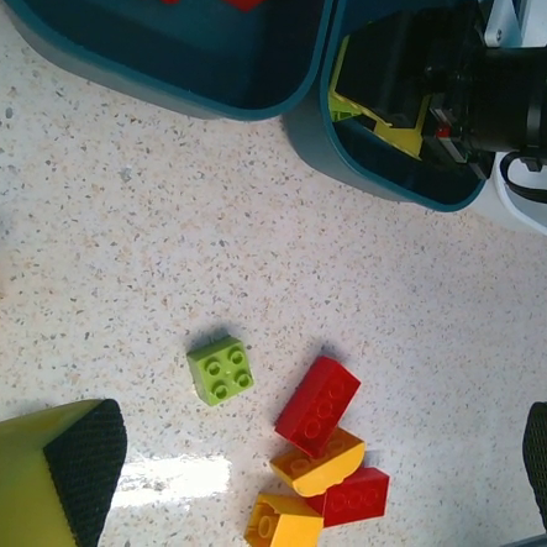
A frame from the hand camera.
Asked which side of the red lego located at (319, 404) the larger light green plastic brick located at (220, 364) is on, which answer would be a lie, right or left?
Right.
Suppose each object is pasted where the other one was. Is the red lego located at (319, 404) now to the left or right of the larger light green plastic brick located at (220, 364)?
Left.
